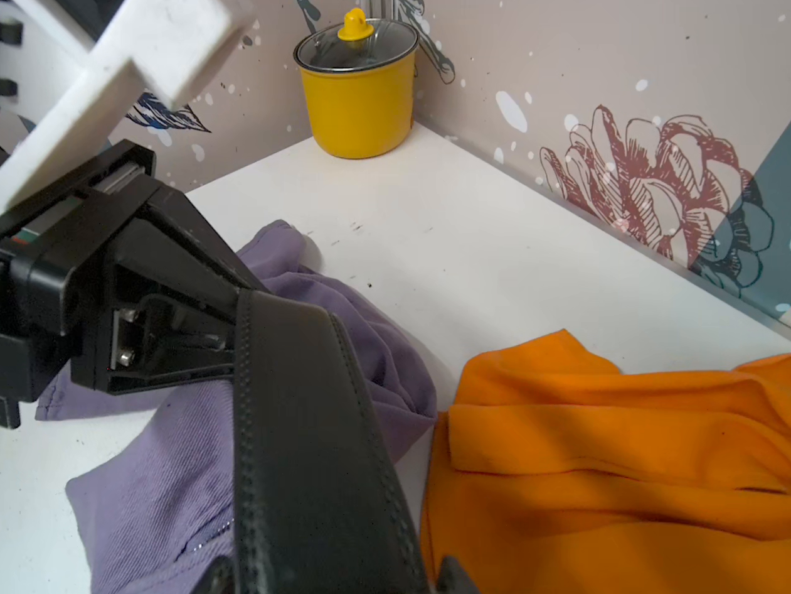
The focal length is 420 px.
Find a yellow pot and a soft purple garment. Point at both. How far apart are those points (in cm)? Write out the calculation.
Yellow pot: at (352, 59), depth ~ 55.1 cm
Soft purple garment: at (152, 504), depth ~ 18.1 cm
Offset across the image ~ 41.6 cm
Depth offset = 55.1 - 18.1 = 37.0 cm
Straight-line distance = sqrt(offset across the image**2 + depth offset**2) = sqrt(41.6**2 + 37.0**2) = 55.7 cm
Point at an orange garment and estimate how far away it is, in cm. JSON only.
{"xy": [691, 527], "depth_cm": 25.5}
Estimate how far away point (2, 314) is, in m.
0.117
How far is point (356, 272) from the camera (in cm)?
49.2
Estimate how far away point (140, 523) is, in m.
0.182
